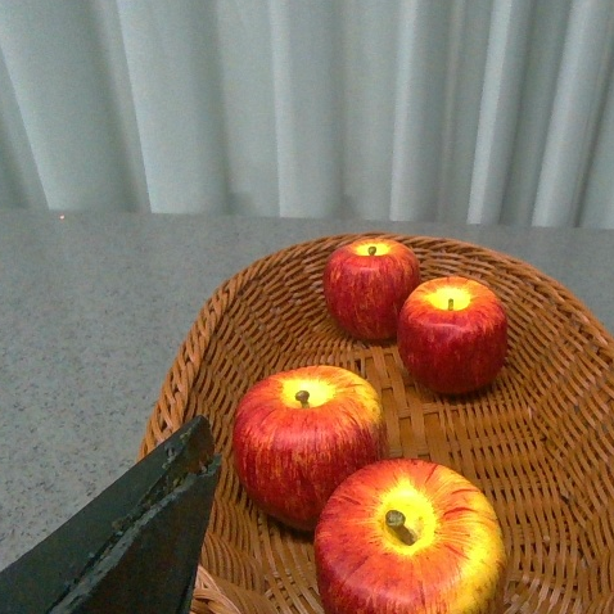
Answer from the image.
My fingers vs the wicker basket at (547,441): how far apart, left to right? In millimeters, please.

Right 92 mm.

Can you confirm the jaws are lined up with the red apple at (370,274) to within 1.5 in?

No.

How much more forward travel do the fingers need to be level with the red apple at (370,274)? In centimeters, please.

23.4 cm.

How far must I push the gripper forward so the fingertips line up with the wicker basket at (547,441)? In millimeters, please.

139 mm.

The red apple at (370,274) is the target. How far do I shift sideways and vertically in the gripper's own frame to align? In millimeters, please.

Left 9 mm / down 80 mm.

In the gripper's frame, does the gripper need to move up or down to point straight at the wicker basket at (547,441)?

Down.

